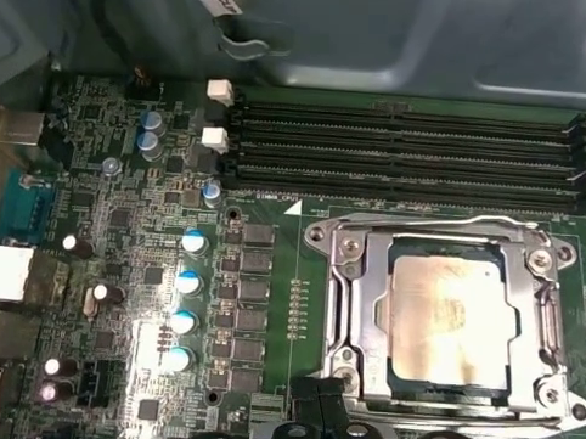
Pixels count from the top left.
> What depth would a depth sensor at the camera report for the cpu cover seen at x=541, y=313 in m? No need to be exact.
about 0.17 m
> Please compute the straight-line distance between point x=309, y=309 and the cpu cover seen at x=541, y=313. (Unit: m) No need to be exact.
about 0.08 m
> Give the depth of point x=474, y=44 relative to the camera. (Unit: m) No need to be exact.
about 0.17 m
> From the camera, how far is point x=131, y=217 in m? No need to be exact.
about 0.18 m
